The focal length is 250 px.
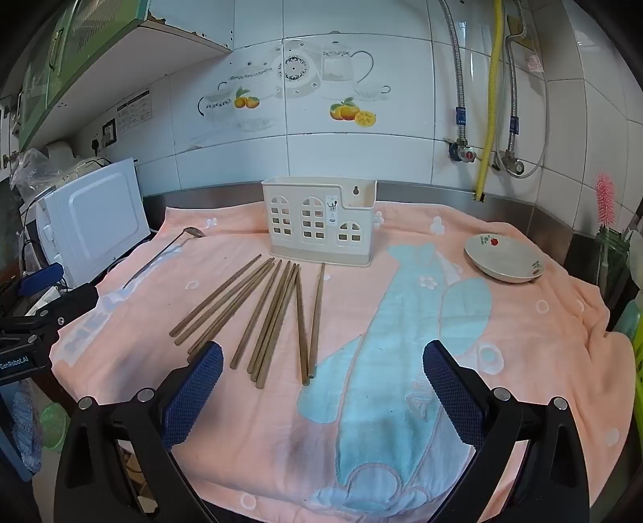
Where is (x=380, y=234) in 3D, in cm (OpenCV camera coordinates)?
(13.3, -8.6, 53.2)

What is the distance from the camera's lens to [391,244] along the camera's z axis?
49.9 centimetres

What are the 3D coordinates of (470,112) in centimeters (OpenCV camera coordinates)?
(32.9, -35.5, 38.3)

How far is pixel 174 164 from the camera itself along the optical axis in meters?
0.55

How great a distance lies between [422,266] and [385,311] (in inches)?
5.86

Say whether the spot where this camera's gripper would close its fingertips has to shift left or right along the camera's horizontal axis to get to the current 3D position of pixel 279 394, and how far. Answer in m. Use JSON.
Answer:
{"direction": "left", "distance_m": 0.043}

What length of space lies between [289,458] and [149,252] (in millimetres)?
512

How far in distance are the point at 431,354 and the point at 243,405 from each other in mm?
195

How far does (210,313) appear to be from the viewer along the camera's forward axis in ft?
1.08

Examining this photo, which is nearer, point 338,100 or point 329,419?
point 329,419

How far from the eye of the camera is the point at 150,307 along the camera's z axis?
1.109ft

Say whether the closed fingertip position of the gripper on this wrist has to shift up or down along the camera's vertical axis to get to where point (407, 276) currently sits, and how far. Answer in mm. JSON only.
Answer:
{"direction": "up", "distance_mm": 31}

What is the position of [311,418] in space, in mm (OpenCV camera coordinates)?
(-8, 135, 204)

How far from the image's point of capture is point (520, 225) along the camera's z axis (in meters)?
0.47

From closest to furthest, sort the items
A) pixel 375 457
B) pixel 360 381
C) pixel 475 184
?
pixel 375 457, pixel 360 381, pixel 475 184

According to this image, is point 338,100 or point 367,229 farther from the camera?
point 338,100

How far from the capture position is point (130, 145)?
525 mm

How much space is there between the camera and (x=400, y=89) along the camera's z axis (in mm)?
396

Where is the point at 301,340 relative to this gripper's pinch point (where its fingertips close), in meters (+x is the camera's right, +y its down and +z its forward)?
(-0.024, 0.043, 0.156)

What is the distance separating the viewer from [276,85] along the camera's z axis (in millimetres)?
425

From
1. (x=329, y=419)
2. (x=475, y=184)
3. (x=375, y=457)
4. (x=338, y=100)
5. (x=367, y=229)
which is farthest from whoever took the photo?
(x=475, y=184)

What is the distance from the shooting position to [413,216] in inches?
20.09

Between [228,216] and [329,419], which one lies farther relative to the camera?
[228,216]

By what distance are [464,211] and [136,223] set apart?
0.84 meters

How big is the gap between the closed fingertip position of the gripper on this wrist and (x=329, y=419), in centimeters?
12.3

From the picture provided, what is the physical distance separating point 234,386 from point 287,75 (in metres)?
0.58
